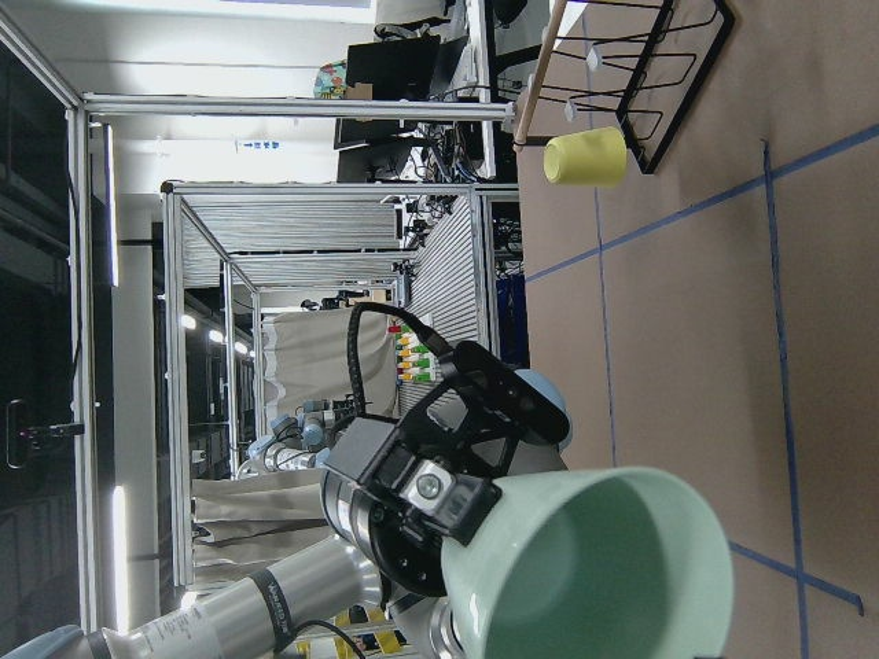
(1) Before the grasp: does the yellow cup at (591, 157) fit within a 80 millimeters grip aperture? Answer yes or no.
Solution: yes
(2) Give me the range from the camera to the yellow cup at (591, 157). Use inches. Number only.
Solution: 31
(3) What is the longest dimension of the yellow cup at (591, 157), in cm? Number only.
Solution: 10
